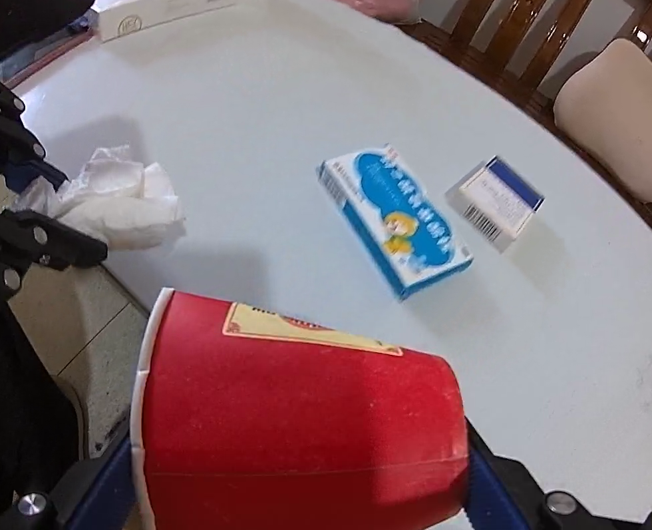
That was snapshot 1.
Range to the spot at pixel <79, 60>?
About 327 mm from the camera.

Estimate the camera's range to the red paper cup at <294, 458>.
The depth is 86 mm.

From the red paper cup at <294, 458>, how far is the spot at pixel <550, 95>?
The distance is about 1334 mm.

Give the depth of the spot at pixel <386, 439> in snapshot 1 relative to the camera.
Roughly 91 mm.

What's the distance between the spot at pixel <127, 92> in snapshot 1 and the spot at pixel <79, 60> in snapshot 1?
Best guess: 98 mm.

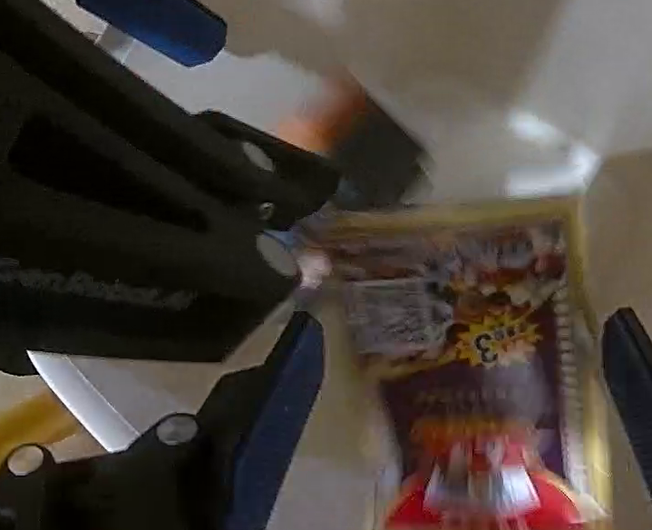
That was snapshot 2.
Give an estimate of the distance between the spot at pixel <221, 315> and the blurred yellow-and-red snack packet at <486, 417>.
Estimated: 56 mm.

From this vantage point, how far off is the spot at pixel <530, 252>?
Somewhere near 99 mm.

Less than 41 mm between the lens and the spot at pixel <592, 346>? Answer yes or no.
no

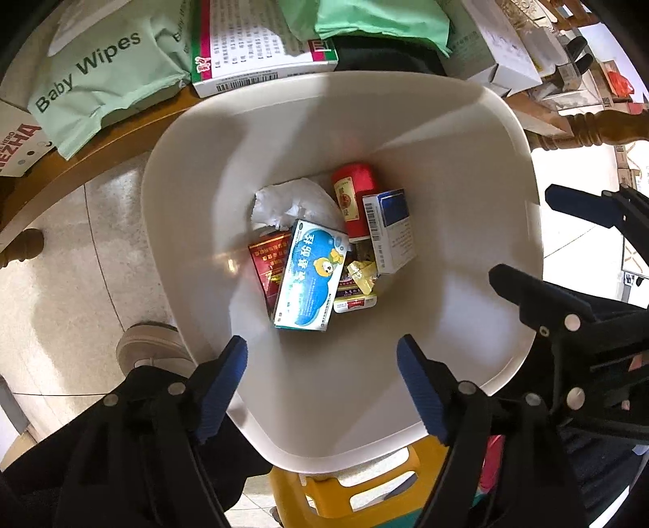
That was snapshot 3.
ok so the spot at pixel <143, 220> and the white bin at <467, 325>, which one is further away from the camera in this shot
The farther one is the white bin at <467, 325>.

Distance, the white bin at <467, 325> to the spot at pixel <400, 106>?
Straight line: 199 mm.

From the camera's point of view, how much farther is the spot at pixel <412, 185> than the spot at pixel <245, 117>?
The spot at pixel <412, 185> is farther by 158 mm.

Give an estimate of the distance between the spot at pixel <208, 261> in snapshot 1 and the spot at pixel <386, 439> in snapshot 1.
178 mm

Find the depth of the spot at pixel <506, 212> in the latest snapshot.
The camera is 143 mm from the spot at pixel <506, 212> in the latest snapshot.

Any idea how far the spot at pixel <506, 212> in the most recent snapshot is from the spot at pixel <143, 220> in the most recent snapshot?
They're about 218 mm apart.

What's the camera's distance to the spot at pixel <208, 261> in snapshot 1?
The spot at pixel <208, 261> in snapshot 1 sits about 241 mm away.

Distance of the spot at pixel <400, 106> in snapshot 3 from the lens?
Approximately 110 mm.

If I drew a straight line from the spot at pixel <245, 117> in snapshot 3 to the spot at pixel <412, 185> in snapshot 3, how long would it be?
Straight line: 207 mm.

